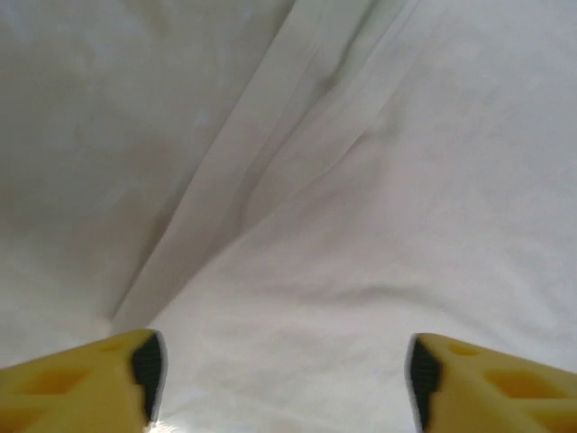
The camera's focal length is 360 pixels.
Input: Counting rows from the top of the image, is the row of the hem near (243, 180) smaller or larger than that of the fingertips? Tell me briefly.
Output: The row number is smaller for the hem near (243, 180).
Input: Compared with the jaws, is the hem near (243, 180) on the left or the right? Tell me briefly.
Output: The hem near (243, 180) is positioned to the gripper's left.
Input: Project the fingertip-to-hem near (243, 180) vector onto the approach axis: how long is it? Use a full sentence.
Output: Counting only the direction the gripper points, the hem near (243, 180) is ahead of the jaw tips by 7.6 centimetres.
